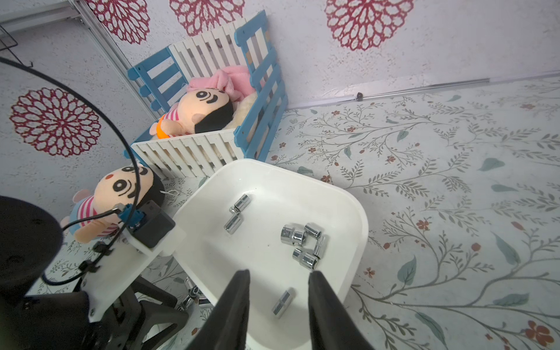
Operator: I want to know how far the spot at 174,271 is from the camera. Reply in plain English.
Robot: In this image, the depth of the spot at 174,271 is roughly 0.305 metres.
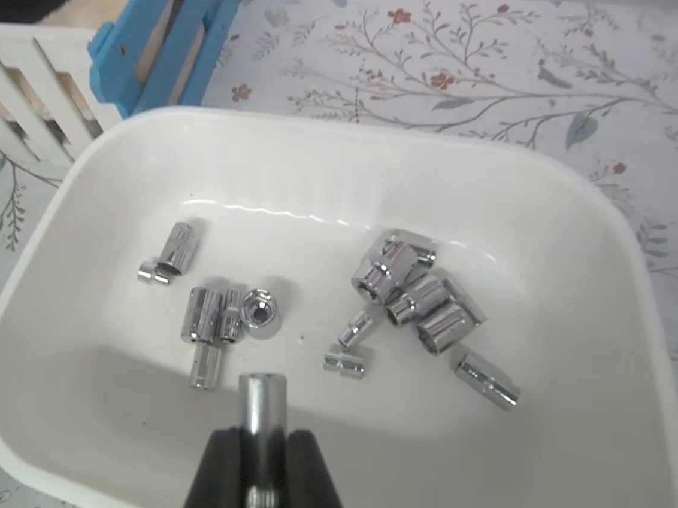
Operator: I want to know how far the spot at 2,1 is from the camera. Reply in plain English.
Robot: In this image, the depth of the spot at 2,1 is roughly 0.190 metres.
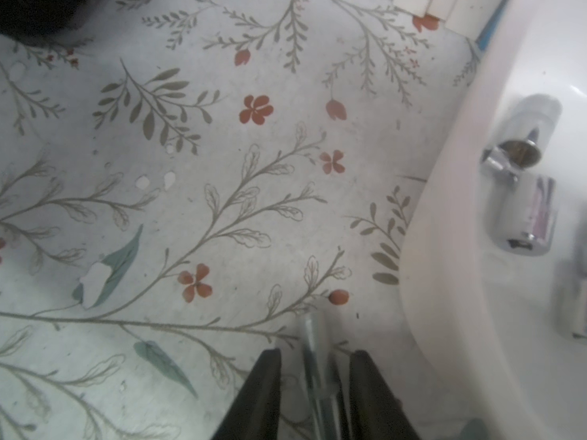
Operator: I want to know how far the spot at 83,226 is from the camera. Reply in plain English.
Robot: In this image, the depth of the spot at 83,226 is roughly 0.126 metres.
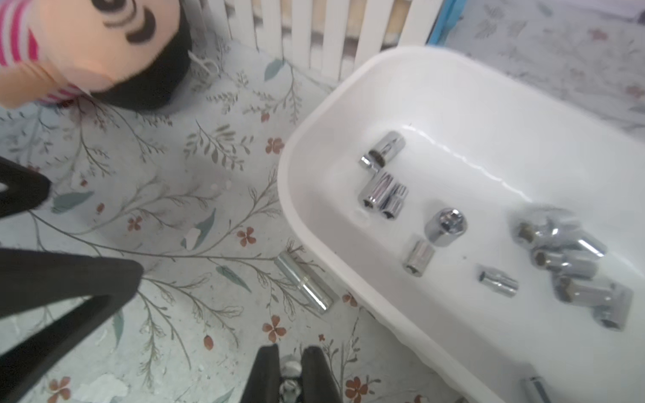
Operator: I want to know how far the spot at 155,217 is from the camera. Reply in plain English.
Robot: In this image, the depth of the spot at 155,217 is roughly 0.210 metres.
